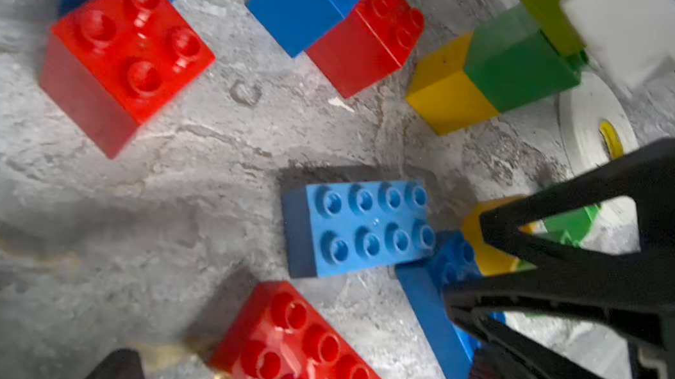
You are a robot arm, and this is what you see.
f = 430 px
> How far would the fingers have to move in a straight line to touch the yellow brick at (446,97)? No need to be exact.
About 16 cm from the yellow brick at (446,97).
